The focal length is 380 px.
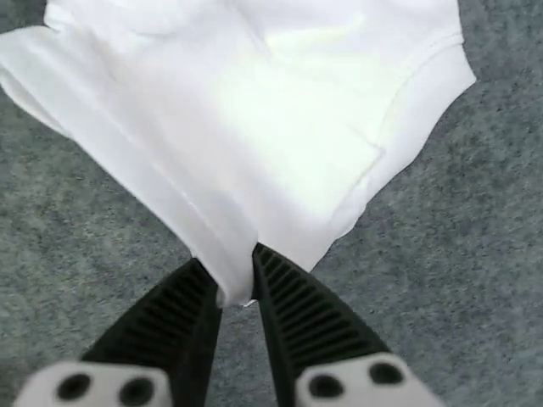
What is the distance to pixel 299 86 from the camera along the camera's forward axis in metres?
0.15

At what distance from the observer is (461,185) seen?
0.645 feet

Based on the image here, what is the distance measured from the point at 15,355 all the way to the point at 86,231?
8.7cm

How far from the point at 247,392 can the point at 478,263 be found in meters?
0.15

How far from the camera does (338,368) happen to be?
7.6 centimetres

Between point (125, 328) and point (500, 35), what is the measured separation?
0.615ft

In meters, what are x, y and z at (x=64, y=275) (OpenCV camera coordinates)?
(-0.100, 0.039, 0.191)

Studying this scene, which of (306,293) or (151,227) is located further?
(151,227)

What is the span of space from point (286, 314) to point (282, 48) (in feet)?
0.33

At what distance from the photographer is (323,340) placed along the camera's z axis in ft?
0.29

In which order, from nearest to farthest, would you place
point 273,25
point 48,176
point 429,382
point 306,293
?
point 306,293 → point 273,25 → point 48,176 → point 429,382

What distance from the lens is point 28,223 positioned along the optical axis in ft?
0.59

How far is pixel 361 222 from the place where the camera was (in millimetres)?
198

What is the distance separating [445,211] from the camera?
0.20m

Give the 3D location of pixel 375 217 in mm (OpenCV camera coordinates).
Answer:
(56, 10, 198)

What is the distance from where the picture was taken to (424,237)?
0.676 feet

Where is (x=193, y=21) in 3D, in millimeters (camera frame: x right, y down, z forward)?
(-27, -66, 144)

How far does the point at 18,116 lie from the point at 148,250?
0.265 ft

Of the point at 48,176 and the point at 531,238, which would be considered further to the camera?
the point at 531,238

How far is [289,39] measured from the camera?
0.486ft

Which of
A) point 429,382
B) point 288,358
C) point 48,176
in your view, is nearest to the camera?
point 288,358

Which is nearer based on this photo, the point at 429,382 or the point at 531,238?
the point at 531,238
